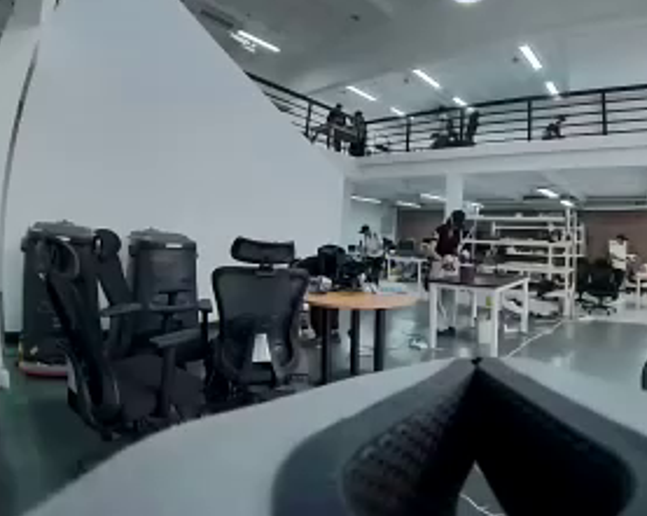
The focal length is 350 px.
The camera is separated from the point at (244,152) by 13.6 feet.
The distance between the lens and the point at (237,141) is 13.4 feet.
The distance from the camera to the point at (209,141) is 12.6 feet.
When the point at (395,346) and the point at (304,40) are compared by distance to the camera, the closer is the point at (395,346).
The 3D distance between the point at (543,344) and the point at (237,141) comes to 13.8 feet.
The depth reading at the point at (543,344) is 11.6 feet.
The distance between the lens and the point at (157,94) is 11.2 feet.
